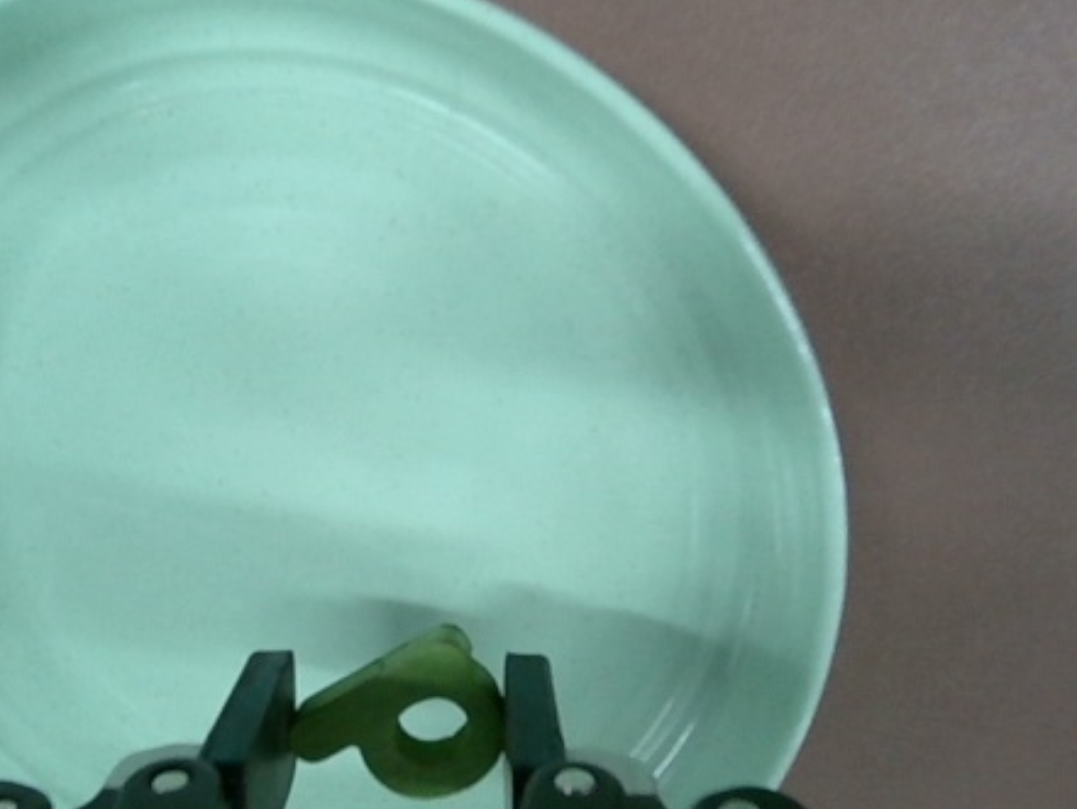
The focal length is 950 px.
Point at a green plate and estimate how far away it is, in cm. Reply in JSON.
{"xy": [32, 274], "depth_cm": 17.6}
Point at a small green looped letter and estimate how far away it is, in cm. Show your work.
Location: (399, 710)
Endpoints: (365, 664), (441, 798)
Apparent span = √((441 − 365)² + (798 − 664)²) = 154 px
Real span ≈ 2.6 cm
Depth = focal length × real span / apparent span = 950 × 2.6 / 154 = 16.0 cm
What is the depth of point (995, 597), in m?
0.18
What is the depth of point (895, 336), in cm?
16.8
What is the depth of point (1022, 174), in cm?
15.8
